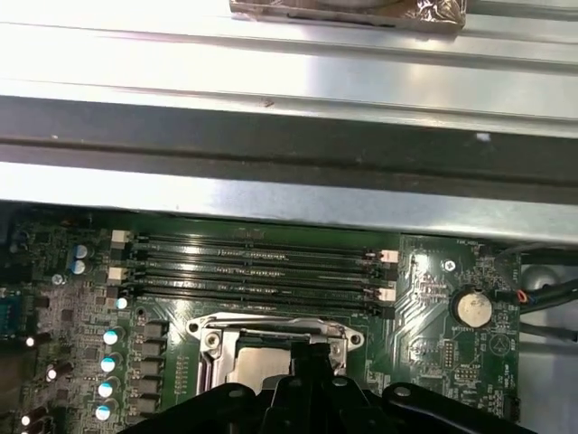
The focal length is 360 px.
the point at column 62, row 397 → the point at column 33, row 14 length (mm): 250
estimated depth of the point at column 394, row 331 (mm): 208
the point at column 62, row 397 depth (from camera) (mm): 203
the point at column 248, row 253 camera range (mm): 209
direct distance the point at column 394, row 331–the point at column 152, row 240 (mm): 151
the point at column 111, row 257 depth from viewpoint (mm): 200
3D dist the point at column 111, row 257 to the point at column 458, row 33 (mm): 268
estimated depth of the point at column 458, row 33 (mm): 245
